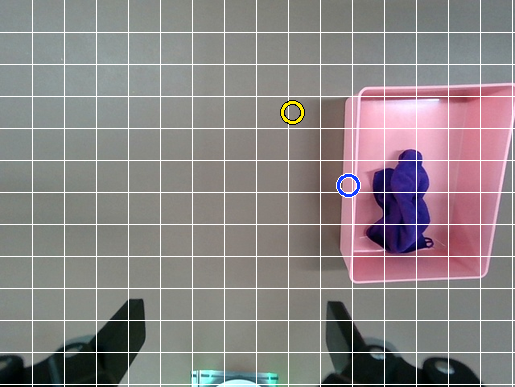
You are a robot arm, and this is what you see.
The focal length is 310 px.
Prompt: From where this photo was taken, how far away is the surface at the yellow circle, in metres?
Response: 0.559 m

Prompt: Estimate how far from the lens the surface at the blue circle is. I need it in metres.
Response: 0.544 m

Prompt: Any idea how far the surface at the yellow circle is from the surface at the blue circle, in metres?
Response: 0.163 m

